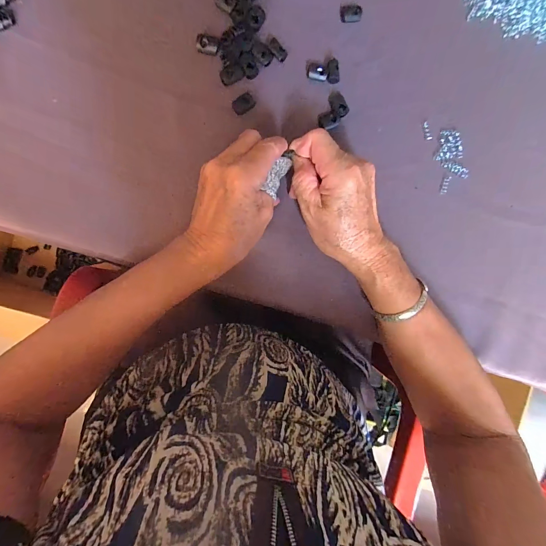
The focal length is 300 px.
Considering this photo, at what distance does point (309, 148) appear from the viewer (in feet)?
0.83

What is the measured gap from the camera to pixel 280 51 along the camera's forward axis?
0.29 metres

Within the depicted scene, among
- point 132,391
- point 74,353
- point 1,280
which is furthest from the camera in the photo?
point 1,280

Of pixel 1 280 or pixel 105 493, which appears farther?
pixel 1 280

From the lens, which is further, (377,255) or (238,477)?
(377,255)

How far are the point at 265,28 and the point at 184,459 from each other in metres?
0.38

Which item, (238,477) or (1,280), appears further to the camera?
(1,280)

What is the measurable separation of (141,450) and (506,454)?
296 mm

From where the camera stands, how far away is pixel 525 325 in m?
0.35

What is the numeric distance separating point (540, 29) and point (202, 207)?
1.439 ft

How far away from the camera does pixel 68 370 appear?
252 millimetres

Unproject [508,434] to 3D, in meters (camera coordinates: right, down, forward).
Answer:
(0.211, 0.144, 0.272)

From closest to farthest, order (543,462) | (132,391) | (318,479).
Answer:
1. (318,479)
2. (132,391)
3. (543,462)

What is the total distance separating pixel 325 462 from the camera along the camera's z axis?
0.780 ft

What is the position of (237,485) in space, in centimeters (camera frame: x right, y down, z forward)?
(-2.3, 13.8, 19.4)

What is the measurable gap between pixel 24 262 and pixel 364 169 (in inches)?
33.31

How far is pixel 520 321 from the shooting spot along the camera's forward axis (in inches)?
13.93

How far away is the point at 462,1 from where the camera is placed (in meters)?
0.33

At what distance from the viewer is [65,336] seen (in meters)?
0.25

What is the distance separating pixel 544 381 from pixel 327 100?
0.41m

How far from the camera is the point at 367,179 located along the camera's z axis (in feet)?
0.80

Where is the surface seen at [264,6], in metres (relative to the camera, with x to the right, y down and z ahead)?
(-0.009, -0.262, 0.288)

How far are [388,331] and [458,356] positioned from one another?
0.210ft
